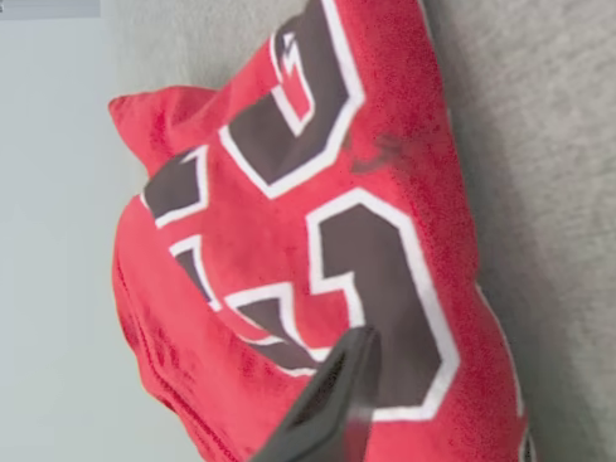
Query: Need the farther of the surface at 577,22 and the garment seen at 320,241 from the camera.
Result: The garment seen at 320,241
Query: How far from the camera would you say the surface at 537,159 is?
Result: 11.3 cm
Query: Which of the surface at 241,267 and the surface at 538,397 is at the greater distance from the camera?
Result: The surface at 241,267
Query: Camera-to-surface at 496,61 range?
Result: 11.9 cm
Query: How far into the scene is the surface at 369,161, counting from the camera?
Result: 12.1 cm
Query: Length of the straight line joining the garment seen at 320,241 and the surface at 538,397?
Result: 6.1 cm
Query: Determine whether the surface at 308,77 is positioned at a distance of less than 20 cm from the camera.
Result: Yes
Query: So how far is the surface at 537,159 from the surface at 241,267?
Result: 8.5 cm
